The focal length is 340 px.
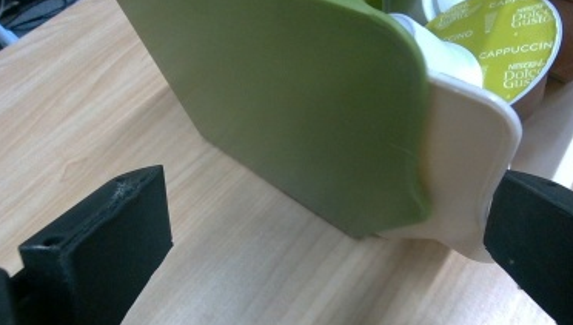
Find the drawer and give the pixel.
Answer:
(469, 162)

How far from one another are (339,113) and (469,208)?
43 millimetres

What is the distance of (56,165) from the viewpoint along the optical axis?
0.770 feet

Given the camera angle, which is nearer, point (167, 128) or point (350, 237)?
point (350, 237)

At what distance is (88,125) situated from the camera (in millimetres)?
251

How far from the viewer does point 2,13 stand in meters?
1.588

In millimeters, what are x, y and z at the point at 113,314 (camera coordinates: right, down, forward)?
(-34, 30, 66)

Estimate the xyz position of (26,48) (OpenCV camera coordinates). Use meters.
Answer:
(-0.243, -0.107, 0.320)

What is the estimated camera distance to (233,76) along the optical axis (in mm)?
123

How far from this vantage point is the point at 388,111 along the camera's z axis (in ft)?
0.262

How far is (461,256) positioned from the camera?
0.158 meters

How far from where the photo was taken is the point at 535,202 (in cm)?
6.9

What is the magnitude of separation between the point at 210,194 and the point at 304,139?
98 millimetres

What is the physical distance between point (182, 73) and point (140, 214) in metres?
0.098

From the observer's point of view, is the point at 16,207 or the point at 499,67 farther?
the point at 16,207

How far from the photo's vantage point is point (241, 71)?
0.380 ft

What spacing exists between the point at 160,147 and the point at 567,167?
213mm

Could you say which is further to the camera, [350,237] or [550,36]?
[350,237]

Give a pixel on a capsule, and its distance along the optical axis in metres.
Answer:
(504,43), 0.127 metres
